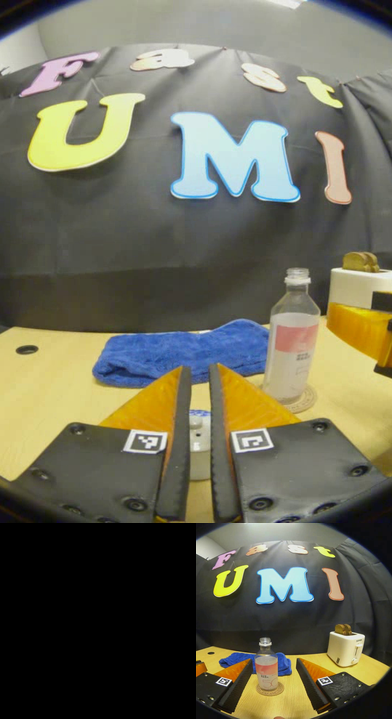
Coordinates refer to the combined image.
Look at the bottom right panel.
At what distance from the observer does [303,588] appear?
510 millimetres

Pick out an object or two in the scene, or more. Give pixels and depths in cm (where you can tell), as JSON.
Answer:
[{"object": "bottle", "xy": [266, 667], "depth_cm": 16.5}, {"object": "table", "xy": [290, 700]}, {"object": "blue towel", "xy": [239, 658], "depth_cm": 33.7}, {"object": "coaster", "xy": [270, 690]}]

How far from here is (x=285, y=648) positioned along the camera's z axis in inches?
20.13

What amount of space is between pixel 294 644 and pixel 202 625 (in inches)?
32.07

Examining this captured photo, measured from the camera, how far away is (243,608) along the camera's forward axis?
0.491 m

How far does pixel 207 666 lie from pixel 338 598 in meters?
0.908

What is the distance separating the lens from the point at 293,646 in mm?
513

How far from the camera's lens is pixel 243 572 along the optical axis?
0.491 m

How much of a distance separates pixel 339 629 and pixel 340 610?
201 mm

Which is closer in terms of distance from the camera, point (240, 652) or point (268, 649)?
point (268, 649)

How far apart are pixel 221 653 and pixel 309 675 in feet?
2.093

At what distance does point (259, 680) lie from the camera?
6.65 inches

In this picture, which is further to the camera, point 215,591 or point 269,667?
point 215,591

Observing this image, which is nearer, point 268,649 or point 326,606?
point 268,649

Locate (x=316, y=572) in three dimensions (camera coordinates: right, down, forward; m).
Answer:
(0.179, -0.388, 0.520)

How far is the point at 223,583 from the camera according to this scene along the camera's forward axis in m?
0.474

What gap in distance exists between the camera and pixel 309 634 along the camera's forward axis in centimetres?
51.6

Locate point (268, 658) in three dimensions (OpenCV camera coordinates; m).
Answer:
(-0.054, 0.096, 0.173)
